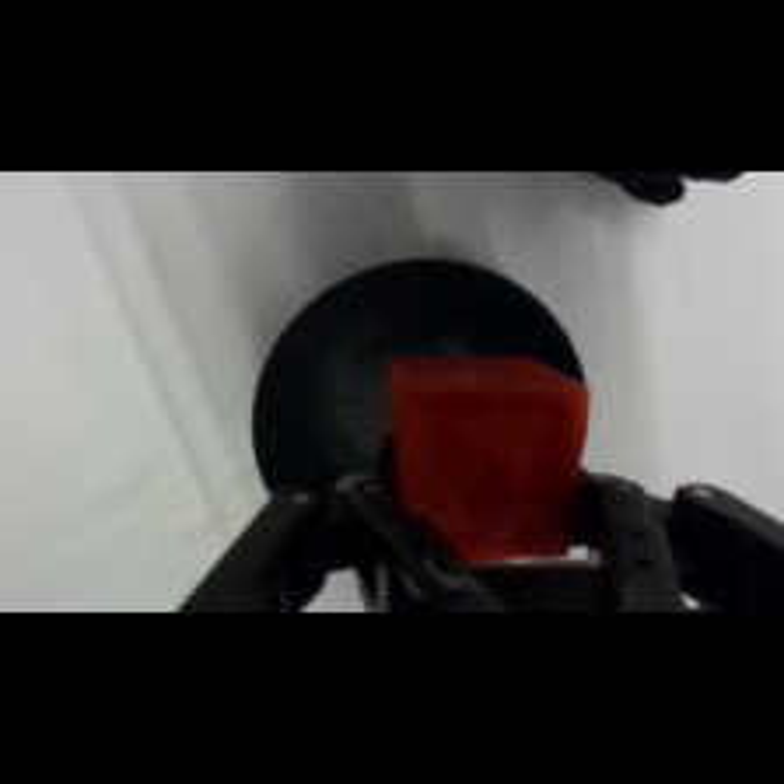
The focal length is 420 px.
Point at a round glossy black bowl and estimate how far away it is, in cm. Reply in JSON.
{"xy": [320, 418], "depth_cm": 26.1}
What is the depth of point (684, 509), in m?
0.110
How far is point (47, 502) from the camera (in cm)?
27.6
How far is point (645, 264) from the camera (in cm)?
25.9
